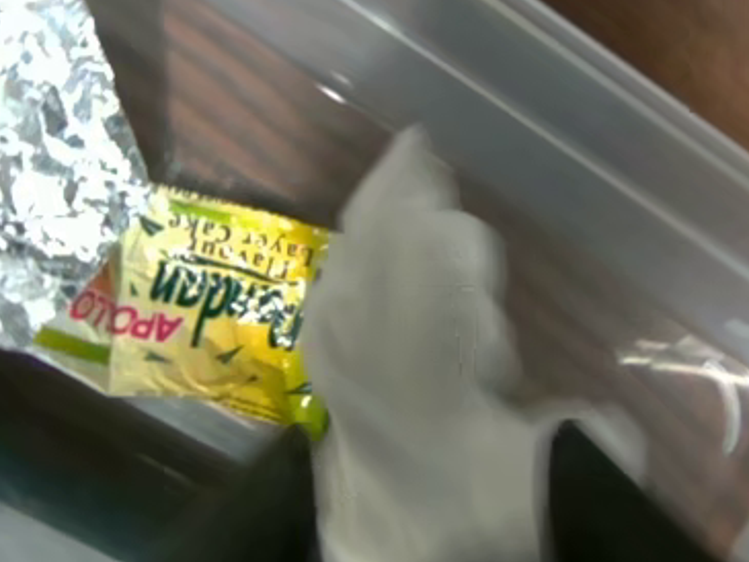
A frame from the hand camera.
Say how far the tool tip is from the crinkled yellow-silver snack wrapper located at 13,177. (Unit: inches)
5.0 inches
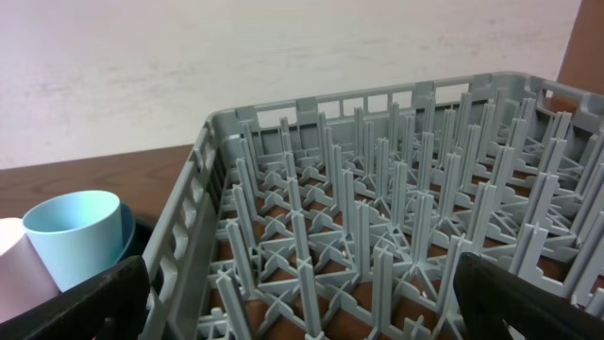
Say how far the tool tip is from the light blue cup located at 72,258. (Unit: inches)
10.5 inches
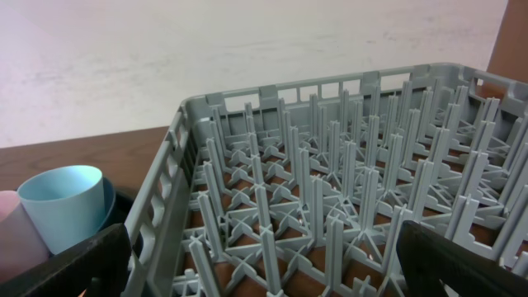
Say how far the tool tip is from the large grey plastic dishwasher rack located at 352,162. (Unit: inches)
9.8 inches
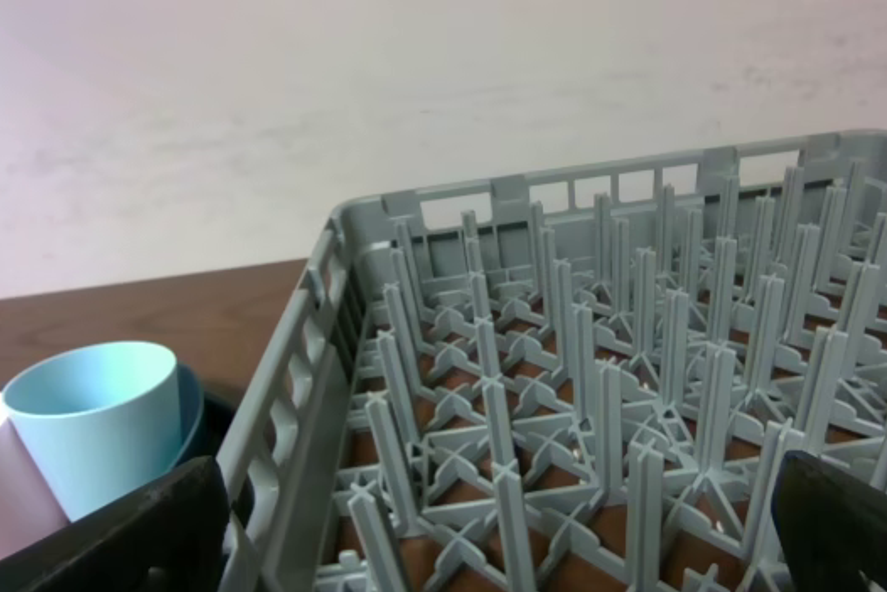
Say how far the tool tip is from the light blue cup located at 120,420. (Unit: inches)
9.9 inches
